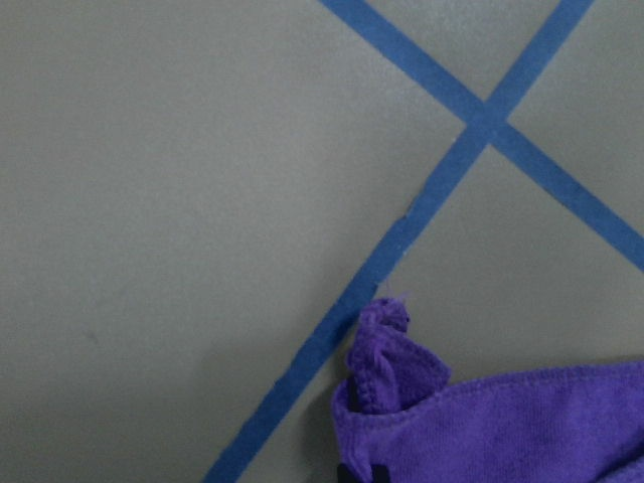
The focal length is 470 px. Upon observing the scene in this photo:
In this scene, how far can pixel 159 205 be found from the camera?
0.505 ft

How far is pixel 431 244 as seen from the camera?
16.4cm

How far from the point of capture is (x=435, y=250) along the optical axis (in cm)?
16.4

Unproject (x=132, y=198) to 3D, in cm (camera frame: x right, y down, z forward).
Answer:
(-6.3, -1.4, 15.3)

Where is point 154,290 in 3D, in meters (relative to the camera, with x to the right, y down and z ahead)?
(-0.056, 0.017, 0.155)

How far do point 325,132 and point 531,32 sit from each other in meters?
0.085

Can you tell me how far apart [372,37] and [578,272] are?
11.3 centimetres

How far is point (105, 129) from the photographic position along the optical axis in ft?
0.494

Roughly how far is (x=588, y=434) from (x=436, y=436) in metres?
0.059

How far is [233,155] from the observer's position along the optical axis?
0.505 feet

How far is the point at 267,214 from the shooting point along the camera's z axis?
0.512ft

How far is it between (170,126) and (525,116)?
12.5 centimetres

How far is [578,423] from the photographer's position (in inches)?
6.63

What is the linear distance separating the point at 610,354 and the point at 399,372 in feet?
0.276

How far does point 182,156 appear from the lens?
15.4 centimetres

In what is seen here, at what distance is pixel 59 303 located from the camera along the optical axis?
0.151 metres

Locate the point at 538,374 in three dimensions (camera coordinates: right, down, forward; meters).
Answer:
(0.079, 0.049, 0.170)

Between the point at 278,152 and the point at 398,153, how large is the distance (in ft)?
0.137
